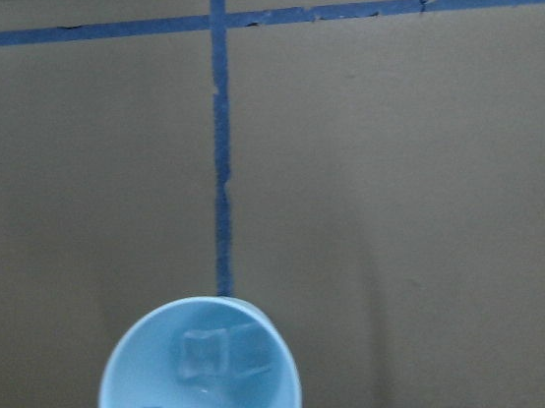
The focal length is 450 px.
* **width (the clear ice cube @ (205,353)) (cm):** 2.5
